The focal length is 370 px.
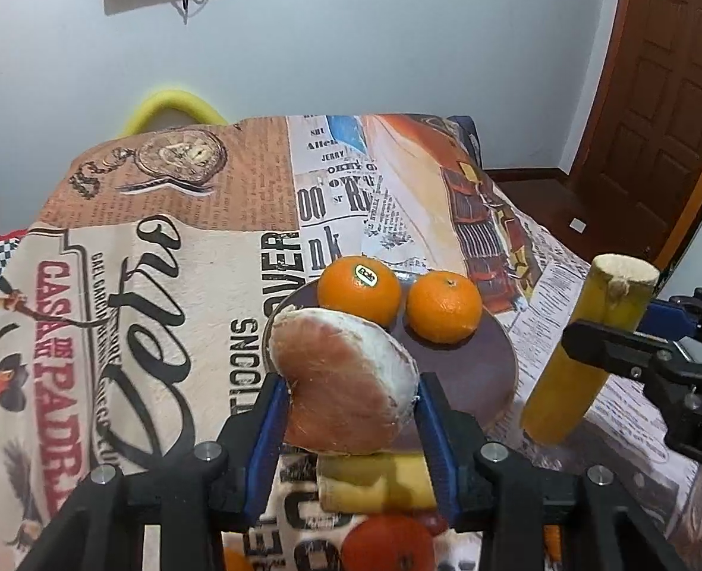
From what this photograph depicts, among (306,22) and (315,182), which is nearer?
(315,182)

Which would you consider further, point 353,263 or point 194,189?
point 194,189

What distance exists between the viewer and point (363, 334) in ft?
0.383

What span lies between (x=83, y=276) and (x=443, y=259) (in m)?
0.370

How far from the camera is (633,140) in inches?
55.41

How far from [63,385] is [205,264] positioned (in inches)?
7.03

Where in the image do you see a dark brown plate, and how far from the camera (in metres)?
(477, 375), 0.264 metres

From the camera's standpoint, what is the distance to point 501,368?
26.1 centimetres

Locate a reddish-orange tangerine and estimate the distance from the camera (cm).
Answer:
(388, 554), 14.1 cm

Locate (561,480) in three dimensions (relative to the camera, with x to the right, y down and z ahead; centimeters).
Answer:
(4.7, 4.4, 6.4)

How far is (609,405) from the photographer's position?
0.250 m

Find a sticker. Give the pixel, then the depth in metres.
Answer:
(365,275), 0.271 metres

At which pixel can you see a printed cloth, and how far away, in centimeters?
[126, 333], 24.4 centimeters

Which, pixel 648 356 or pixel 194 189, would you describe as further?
pixel 194 189

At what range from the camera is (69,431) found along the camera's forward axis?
0.629 ft

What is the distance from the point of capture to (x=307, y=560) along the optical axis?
0.163m

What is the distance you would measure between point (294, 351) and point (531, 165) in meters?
2.175

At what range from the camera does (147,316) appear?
0.875ft

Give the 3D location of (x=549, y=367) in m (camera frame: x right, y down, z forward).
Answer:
(0.098, 0.041, 0.159)

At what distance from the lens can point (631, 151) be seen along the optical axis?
1.442 m

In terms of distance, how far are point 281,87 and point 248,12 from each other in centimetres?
30.3
